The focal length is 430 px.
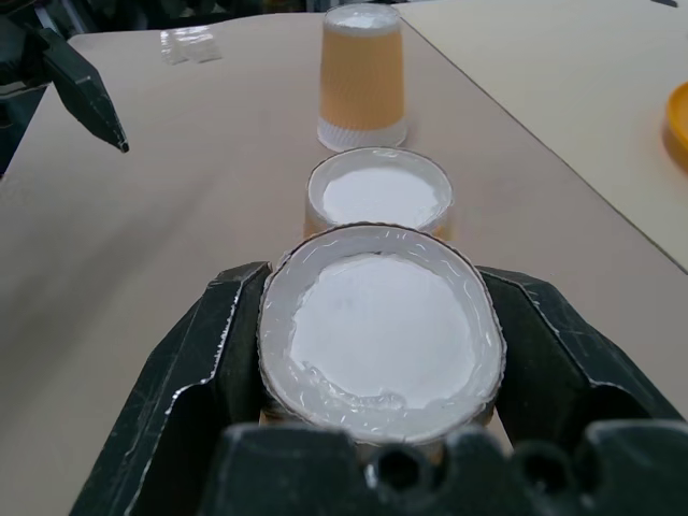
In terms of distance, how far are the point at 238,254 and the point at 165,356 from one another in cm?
19.5

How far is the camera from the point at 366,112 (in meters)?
0.314

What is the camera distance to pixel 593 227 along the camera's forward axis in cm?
26.5

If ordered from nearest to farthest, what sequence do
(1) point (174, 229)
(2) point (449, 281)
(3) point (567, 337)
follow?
(3) point (567, 337)
(2) point (449, 281)
(1) point (174, 229)

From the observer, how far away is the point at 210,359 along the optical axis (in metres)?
0.061

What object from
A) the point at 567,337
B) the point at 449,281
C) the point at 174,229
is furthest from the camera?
the point at 174,229

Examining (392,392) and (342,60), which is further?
(342,60)

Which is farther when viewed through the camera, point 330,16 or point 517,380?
point 330,16

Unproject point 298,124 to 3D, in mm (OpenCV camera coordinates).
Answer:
(-34, -116, 368)

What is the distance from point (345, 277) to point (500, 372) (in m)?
0.034

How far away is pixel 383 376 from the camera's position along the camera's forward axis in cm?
7.5

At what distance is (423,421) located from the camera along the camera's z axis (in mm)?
69

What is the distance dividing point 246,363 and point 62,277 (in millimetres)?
222

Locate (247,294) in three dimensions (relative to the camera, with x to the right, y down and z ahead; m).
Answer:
(-0.017, 0.007, 0.079)

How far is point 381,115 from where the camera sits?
31.9 cm

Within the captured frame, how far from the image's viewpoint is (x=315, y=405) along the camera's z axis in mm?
71

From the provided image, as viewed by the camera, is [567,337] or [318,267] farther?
[318,267]

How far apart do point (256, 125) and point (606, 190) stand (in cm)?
27.6

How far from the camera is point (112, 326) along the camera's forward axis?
0.218m

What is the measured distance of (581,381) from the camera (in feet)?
0.198

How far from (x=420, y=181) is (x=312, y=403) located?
0.110m

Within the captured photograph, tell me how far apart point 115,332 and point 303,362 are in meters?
0.176

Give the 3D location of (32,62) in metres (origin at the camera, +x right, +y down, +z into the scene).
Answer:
(-0.151, -0.096, 0.208)
